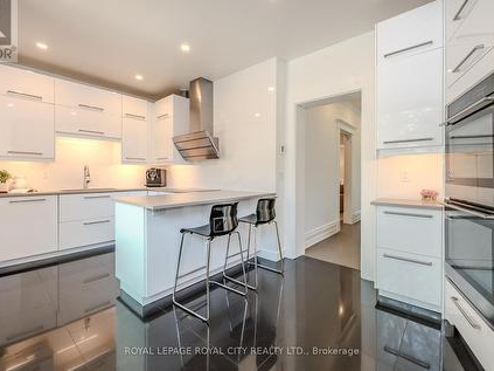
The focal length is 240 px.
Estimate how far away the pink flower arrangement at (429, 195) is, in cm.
221.5
